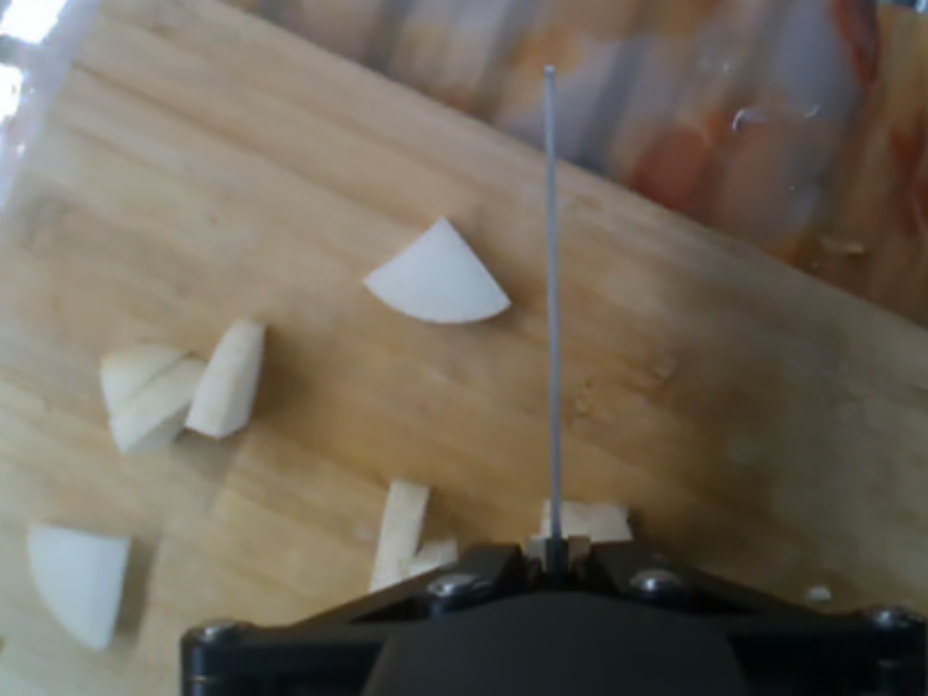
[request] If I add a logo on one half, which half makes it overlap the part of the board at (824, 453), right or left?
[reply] Right.
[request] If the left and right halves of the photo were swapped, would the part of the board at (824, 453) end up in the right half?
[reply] No.
